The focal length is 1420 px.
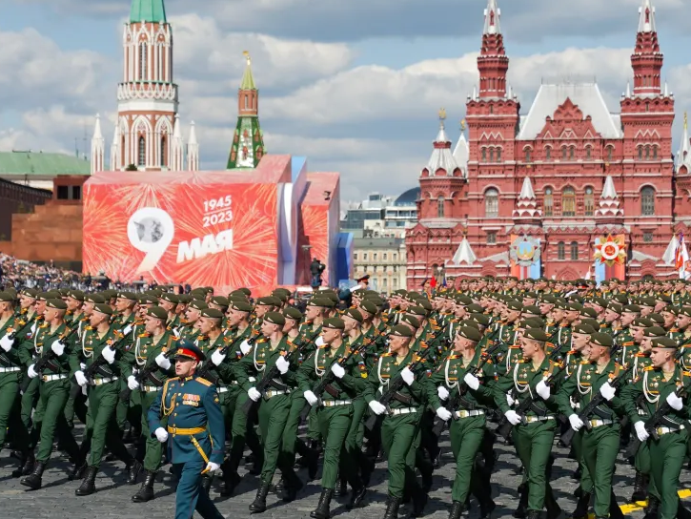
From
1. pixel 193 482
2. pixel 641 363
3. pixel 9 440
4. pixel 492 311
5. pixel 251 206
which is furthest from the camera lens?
pixel 251 206

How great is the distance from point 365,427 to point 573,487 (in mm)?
2871

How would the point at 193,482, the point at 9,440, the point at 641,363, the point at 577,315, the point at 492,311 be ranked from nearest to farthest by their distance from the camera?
1. the point at 193,482
2. the point at 641,363
3. the point at 9,440
4. the point at 577,315
5. the point at 492,311

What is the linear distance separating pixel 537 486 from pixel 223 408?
4.19 m

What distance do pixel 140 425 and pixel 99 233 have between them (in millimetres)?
56731

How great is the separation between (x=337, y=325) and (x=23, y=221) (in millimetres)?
66779

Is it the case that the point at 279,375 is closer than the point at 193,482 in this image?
No

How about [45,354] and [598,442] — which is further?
[45,354]

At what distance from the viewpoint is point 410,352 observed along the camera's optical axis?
13658mm

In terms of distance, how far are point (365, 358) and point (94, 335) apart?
10.2 feet

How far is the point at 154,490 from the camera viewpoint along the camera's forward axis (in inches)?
578

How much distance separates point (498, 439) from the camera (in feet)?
62.8

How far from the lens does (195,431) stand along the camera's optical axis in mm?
11379

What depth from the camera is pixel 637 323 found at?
1532 centimetres

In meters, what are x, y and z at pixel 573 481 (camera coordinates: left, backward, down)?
(-2.51, -15.62, 2.44)

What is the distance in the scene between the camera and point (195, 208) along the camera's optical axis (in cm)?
7081

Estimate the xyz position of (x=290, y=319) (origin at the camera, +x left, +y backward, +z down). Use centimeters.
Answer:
(59, -1511, 63)

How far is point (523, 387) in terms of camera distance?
12728mm

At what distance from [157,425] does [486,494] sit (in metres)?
3.18

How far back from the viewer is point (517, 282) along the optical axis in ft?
157

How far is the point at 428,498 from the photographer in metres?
14.4

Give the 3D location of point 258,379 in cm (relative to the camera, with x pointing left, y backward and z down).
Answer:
(89, -1461, 123)
